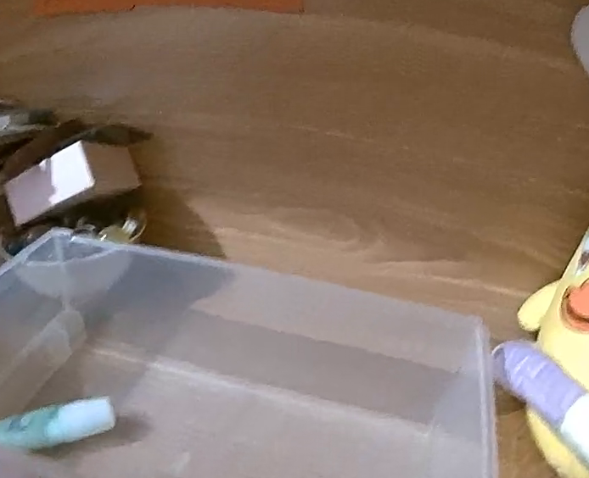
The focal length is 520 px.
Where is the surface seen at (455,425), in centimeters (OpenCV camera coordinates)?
(8.1, 8.7, 23.7)

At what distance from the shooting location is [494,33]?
0.300 meters

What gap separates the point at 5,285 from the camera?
0.257 meters

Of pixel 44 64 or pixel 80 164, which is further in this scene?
pixel 44 64

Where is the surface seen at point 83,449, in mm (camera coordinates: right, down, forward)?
(-111, 108, 244)

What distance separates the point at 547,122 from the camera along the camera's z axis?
31.1 cm

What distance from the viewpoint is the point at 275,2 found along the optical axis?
0.327 m

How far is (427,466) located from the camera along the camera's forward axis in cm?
26.0

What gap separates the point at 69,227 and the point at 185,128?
4.34 inches

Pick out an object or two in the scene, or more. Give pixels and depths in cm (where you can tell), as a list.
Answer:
- clear plastic bin [479, 421]
- teal tube [51, 423]: 23.4 cm

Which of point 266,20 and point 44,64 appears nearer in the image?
point 266,20

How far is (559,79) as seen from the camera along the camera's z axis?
29.9cm

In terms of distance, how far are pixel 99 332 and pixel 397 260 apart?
0.701 ft

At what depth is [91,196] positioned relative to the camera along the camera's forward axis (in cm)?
34.3

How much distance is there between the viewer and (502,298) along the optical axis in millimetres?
364

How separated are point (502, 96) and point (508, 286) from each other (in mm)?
135

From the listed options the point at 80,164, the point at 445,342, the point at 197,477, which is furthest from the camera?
the point at 80,164

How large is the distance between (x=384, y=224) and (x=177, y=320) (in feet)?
0.523
